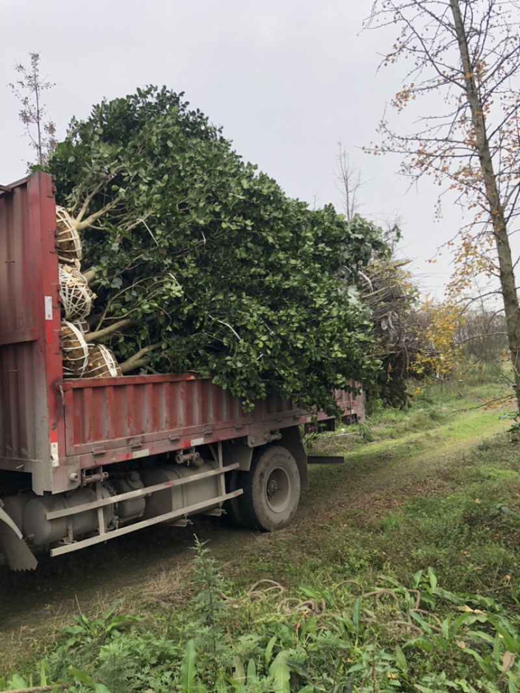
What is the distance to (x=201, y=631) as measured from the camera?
328cm

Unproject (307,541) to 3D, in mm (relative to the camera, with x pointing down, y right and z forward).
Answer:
(2179, 525, 6102)

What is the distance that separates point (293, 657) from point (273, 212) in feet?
16.4

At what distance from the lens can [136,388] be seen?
5.26 metres

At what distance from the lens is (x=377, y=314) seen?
8.30 metres

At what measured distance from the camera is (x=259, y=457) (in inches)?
277

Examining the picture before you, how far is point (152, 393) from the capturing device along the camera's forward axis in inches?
214

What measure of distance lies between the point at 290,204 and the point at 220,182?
1295 mm

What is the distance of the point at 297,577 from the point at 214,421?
1.92m

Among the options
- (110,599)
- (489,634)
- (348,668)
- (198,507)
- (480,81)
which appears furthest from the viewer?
(480,81)

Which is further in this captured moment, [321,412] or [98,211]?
[321,412]

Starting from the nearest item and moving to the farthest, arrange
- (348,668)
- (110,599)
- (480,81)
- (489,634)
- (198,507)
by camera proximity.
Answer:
(348,668), (489,634), (110,599), (198,507), (480,81)

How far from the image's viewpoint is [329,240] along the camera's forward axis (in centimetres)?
792

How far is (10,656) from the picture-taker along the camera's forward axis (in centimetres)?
379

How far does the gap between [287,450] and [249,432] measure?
3.65ft

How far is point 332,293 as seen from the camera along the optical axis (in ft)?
22.9

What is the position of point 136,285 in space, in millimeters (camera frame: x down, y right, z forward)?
(-654, -1326, 5867)

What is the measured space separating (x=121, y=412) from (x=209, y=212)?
8.41 feet

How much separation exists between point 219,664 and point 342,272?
19.8 ft

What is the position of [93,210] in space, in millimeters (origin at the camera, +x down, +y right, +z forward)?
(-1524, -1855, 6117)

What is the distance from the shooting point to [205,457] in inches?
253

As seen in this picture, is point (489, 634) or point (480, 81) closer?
point (489, 634)
